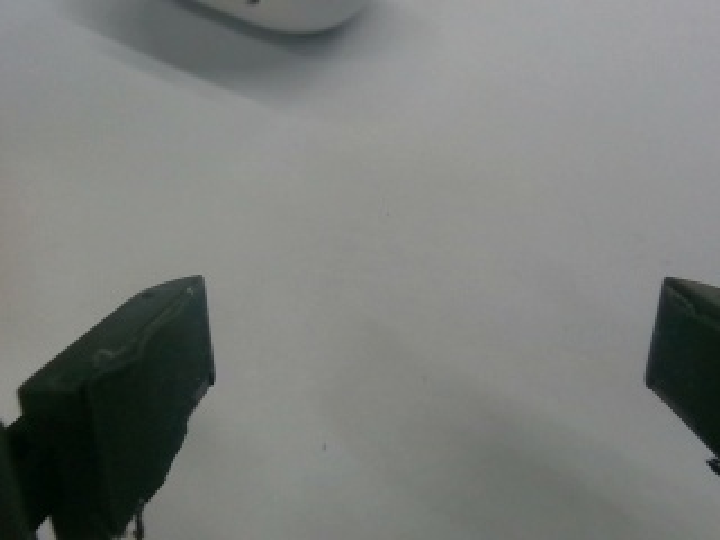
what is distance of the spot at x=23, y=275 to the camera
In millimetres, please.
~154 millimetres
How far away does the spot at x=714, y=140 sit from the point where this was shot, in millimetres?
~186 millimetres
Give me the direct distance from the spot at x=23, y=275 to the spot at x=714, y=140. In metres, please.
~0.251 metres
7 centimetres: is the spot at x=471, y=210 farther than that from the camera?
yes
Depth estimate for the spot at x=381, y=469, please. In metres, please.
~0.124 metres
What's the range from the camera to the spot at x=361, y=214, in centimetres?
~16.6 centimetres
